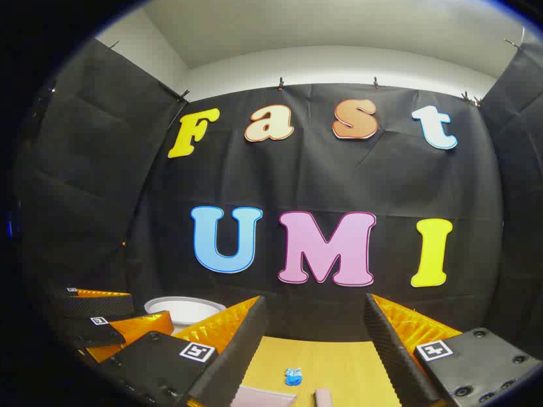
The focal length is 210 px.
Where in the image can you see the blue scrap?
(293, 376)

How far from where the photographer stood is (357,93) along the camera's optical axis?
81.4 cm

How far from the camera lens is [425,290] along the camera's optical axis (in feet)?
1.725

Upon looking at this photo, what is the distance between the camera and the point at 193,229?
81.4 centimetres

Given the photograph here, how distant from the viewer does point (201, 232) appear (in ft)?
2.631

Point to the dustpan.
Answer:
[262,402]

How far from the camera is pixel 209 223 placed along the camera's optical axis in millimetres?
801

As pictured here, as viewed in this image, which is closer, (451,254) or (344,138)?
(451,254)

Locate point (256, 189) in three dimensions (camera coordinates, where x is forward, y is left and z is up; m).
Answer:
(0.794, 0.057, 0.062)

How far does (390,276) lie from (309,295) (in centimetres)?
29.0

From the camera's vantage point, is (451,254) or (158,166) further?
(158,166)

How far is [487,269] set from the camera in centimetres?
44.2

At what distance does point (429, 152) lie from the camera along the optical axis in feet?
2.088

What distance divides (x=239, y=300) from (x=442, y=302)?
0.783 m

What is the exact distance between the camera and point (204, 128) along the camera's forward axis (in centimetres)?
95.1

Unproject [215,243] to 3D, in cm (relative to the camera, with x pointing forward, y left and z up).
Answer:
(78.0, 22.1, -17.0)

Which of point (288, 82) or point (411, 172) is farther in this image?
point (288, 82)

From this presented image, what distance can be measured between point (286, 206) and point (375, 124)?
540mm

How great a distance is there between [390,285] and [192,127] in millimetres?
1198
